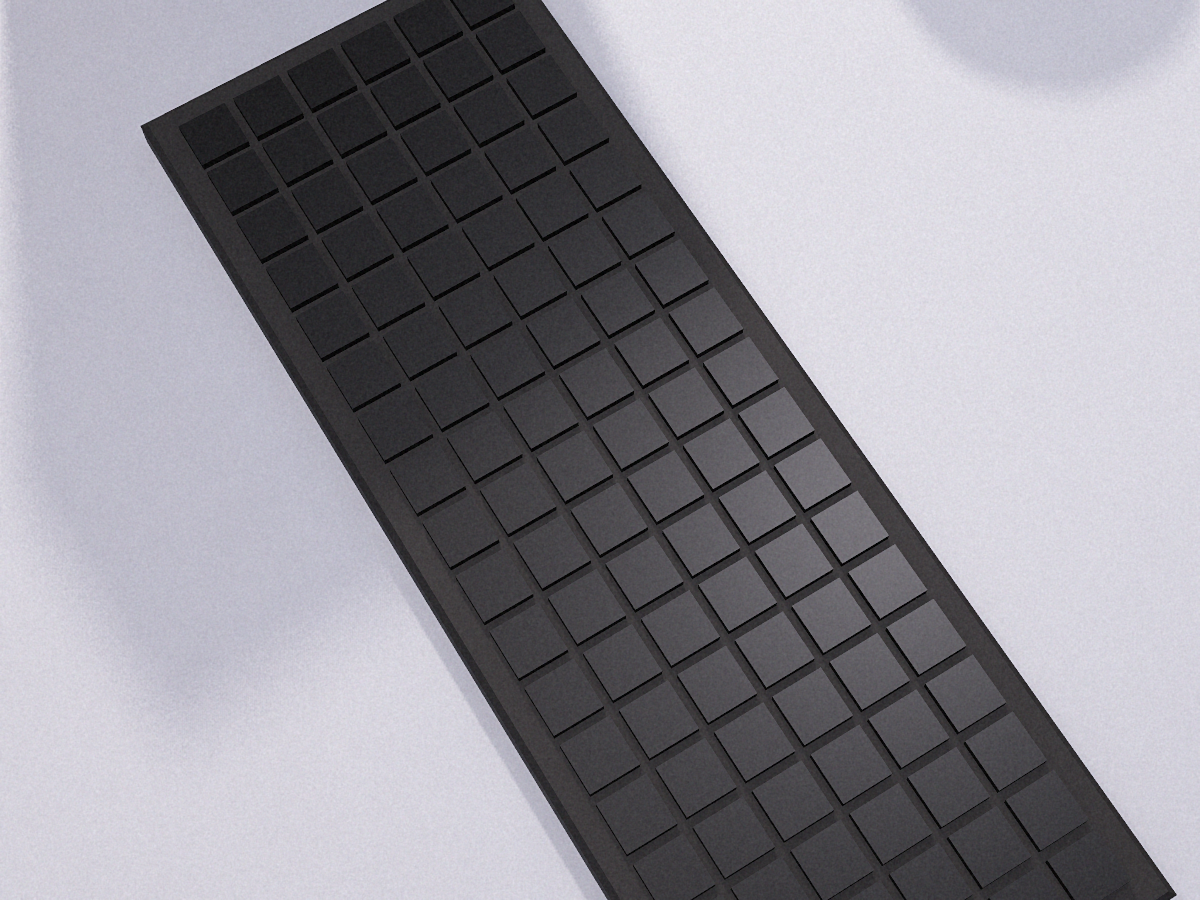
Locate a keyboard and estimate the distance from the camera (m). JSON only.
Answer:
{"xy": [625, 482], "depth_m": 0.594}

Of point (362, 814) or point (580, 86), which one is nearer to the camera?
point (362, 814)

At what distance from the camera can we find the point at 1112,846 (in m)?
0.555

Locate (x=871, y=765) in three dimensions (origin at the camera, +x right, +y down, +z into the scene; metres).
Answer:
(0.074, 0.086, 0.560)

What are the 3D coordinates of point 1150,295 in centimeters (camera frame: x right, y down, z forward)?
(16.9, -4.7, 63.1)

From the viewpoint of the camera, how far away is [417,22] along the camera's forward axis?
0.649m

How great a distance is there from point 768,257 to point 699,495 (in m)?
0.090

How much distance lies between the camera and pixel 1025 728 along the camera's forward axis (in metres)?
0.567

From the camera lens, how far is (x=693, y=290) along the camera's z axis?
0.615m

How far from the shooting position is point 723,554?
583mm

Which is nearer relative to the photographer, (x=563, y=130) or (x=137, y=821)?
(x=137, y=821)

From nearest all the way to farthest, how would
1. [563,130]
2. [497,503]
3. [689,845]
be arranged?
1. [689,845]
2. [497,503]
3. [563,130]

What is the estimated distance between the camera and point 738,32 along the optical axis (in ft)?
2.187

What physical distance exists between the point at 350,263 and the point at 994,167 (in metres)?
0.204

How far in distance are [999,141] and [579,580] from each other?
20.1 cm

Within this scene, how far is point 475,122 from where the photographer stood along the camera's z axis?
2.084ft

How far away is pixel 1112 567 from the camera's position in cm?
59.9

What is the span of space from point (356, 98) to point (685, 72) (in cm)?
10.6
